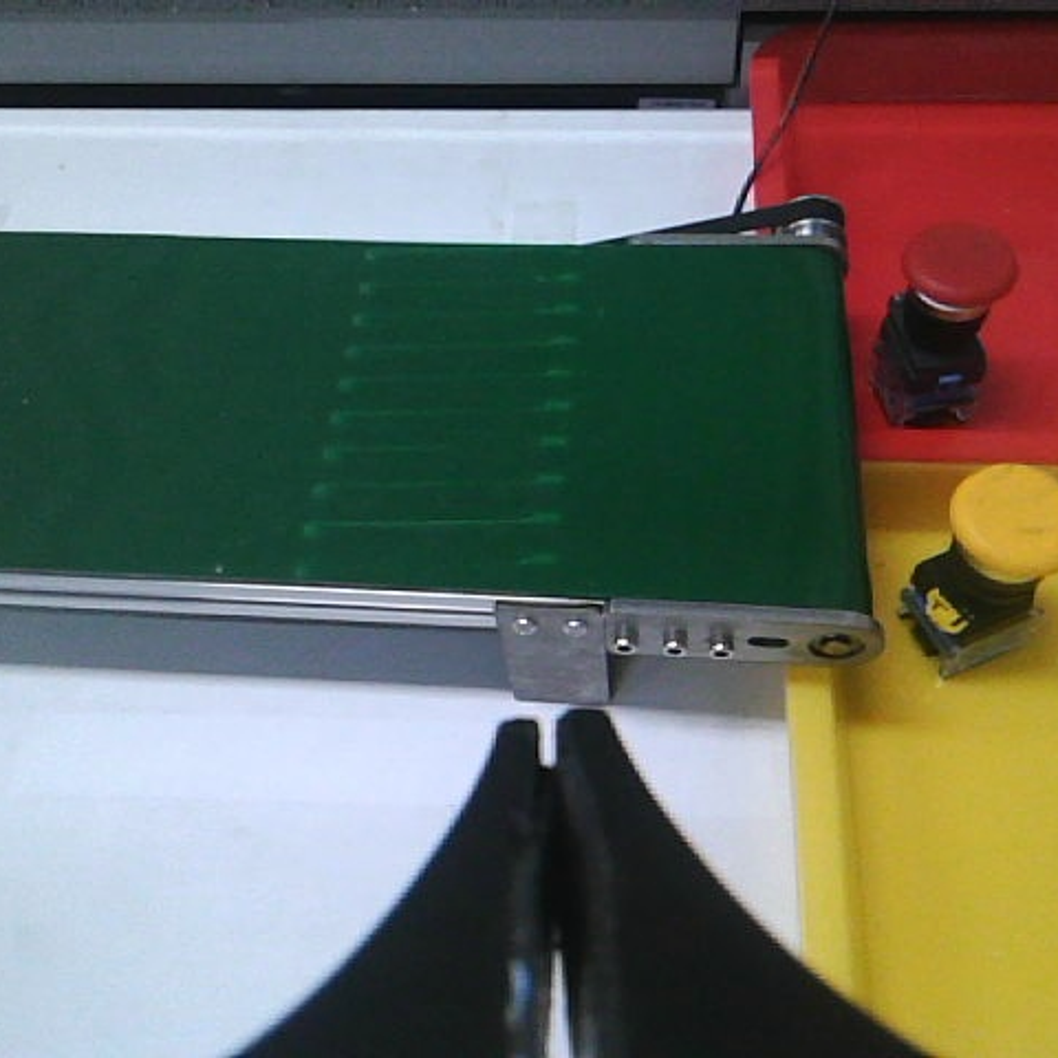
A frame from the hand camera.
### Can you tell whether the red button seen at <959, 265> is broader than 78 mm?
nope

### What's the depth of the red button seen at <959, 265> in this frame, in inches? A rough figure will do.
~15 in

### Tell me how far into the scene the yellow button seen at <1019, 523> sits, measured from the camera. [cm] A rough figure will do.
~32 cm

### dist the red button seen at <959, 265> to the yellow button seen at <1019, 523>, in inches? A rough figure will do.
~4 in

